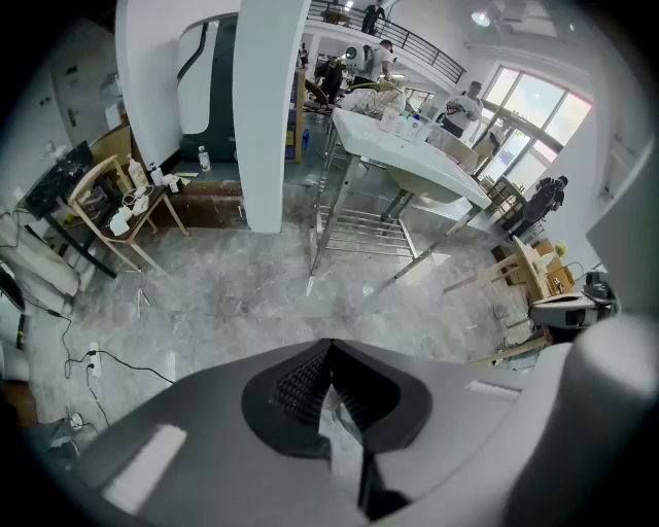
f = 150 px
(1) For my depth test, please say which of the point at column 303, row 321 and the point at column 327, row 279 is the farther object.
Solution: The point at column 327, row 279.
(2) For my depth test, please say which of the point at column 449, row 152 and the point at column 381, row 137 is the farther object.
Solution: The point at column 449, row 152.
(3) For my depth test, please say which of the point at column 312, row 349 and the point at column 266, row 293 is the farther object.
Solution: The point at column 266, row 293.
(4) From where this photo was taken, how far away is the point at column 409, row 341 in centimetres?
Solution: 93.5 cm.
(5) distance from the point at column 449, row 152 to the point at column 381, row 137 in centimetres?
Solution: 130.5 cm.
(6) Tell me how far it is between the point at column 409, row 341 and the point at column 266, row 293. I need it in centimetres.
Solution: 98.8 cm.
(7) How long would a straight line from the point at column 327, row 279 to the point at column 312, row 349 be in centimetres?
Solution: 93.7 cm.
